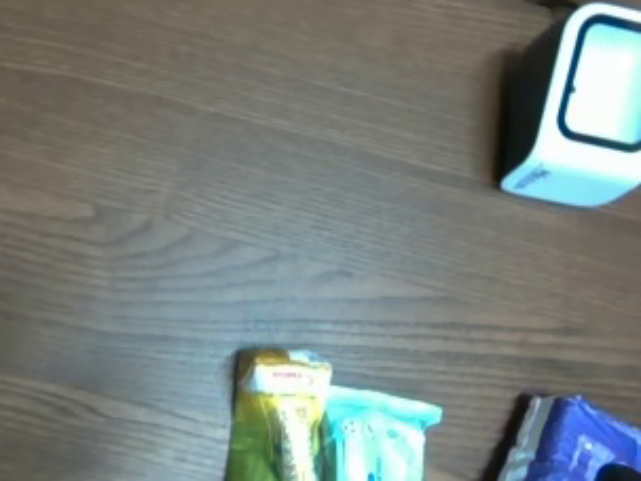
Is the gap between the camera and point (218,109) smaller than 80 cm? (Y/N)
Y
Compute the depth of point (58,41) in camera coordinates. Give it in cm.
Estimated at 46.8 cm.
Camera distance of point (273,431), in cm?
Depth: 42.2 cm.
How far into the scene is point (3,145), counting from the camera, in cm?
That's 44.3 cm.
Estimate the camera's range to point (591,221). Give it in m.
Estimated at 0.569 m.
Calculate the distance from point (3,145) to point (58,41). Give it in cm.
It comes to 8.6 cm.
